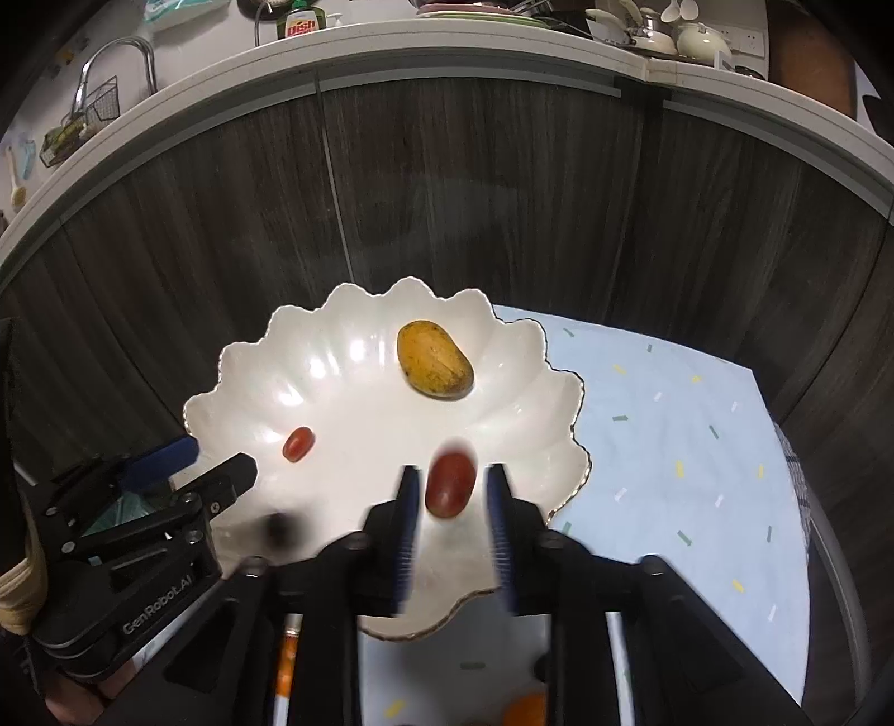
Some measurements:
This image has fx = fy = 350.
(1) At what distance from the camera does the white scalloped dish at <324, 369> appear? Roughly is fine. Answer in a sentence.
Solution: In this image, the depth of the white scalloped dish at <324, 369> is roughly 30 cm.
(2) What's the range from the camera to the red oblong fruit at <451, 474>? Roughly is fine. Answer in a sentence.
Solution: The red oblong fruit at <451, 474> sits 11 cm from the camera.
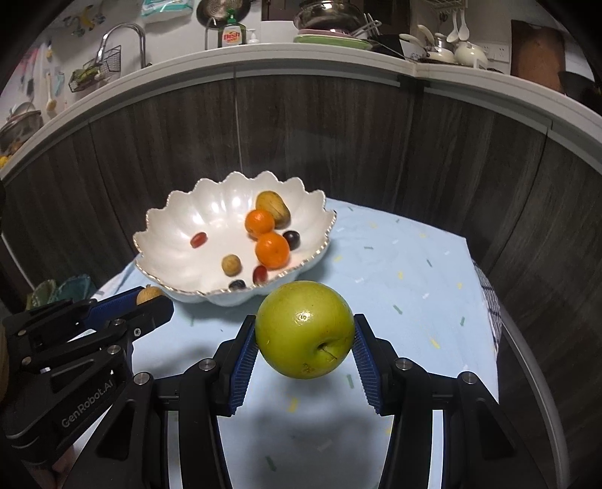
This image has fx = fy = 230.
(3) At what distance from the camera does the light blue cloth at <408, 274> appear? Roughly is fine. Answer in a sentence.
Solution: In this image, the depth of the light blue cloth at <408, 274> is roughly 31 cm.
(4) What's the range from the camera to the small dark round fruit at <291, 236>? Roughly is fine. Answer in a sentence.
Solution: The small dark round fruit at <291, 236> sits 33 cm from the camera.
